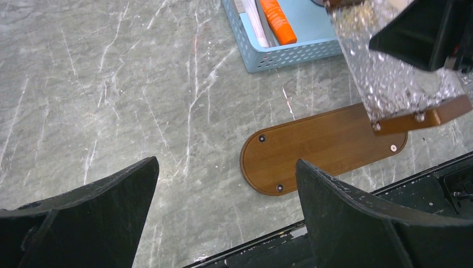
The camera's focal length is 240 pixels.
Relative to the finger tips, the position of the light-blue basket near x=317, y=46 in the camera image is higher.
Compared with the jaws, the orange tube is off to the right.
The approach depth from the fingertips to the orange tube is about 13.3 inches.
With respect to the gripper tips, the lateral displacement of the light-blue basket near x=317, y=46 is 5.1 inches to the right.
